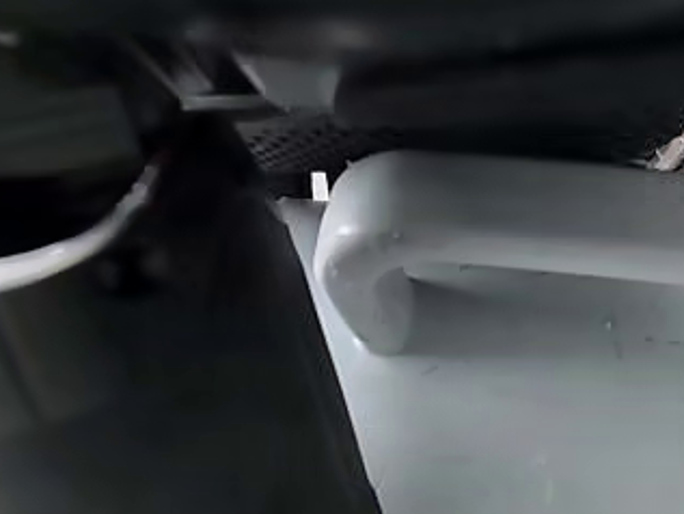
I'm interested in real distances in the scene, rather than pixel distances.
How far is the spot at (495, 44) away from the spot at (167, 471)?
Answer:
Around 4.2 centimetres, point to point.
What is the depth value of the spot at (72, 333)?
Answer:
Its depth is about 4.8 centimetres.
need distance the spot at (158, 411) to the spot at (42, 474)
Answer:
The distance is about 1.1 centimetres.
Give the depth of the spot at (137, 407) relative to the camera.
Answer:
5.0 centimetres or so.
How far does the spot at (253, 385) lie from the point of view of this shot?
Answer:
About 5.4 centimetres.
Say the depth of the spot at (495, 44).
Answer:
Estimated at 5.0 centimetres.
